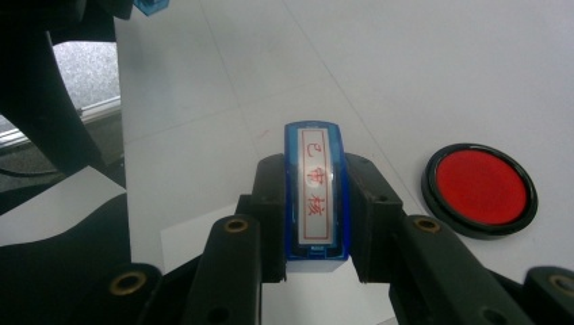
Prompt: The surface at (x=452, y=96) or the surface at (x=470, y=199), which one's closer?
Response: The surface at (x=470, y=199)

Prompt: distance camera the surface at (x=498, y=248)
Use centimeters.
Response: Roughly 18.6cm

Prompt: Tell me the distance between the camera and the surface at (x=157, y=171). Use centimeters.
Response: Roughly 23.9cm

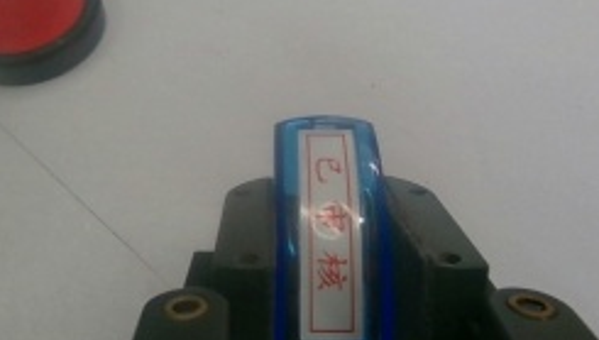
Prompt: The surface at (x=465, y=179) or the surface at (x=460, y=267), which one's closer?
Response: The surface at (x=460, y=267)

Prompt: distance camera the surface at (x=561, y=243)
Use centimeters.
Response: Roughly 19.9cm

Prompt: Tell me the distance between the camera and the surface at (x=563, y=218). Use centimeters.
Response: Roughly 20.4cm

